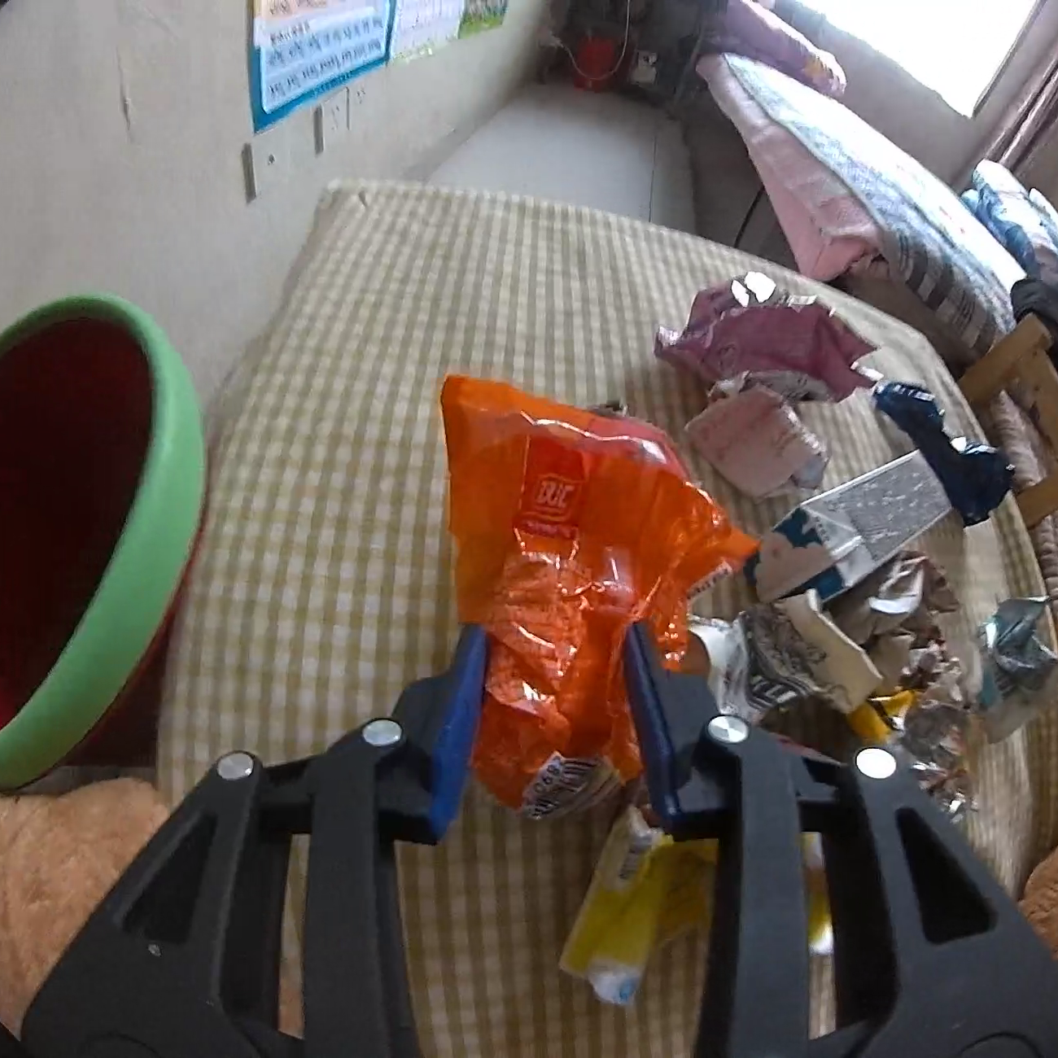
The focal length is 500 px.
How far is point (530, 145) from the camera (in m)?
1.282
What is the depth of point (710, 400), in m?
0.226
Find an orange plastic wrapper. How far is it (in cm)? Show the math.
Position in the image: (561, 522)
Edges: (456, 599), (738, 570)
Size in pixels = √((738 - 456)² + (599 - 570)²) = 283 px
Actual size ≈ 8.2 cm
Distance from the camera = focal length × actual size / size in pixels = 500 × 8.2 / 283 = 14.5 cm
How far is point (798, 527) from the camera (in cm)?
17.8
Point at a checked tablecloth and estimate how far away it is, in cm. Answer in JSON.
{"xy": [366, 391], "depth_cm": 20.8}
